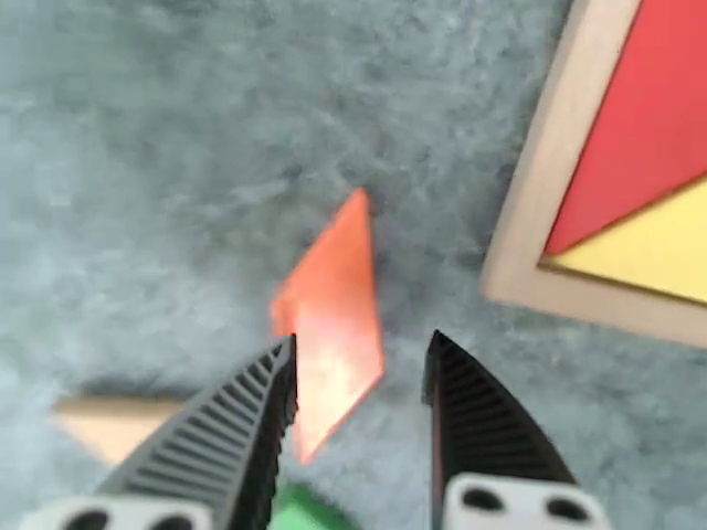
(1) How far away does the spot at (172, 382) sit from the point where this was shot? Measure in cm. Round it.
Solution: Depth: 13 cm.
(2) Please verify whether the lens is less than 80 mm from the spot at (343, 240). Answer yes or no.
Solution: no
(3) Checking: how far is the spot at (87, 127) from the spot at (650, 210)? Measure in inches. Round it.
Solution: About 5 in.
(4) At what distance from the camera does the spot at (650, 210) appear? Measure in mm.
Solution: About 106 mm from the camera.
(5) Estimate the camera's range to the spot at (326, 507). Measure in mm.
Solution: Maybe 149 mm.
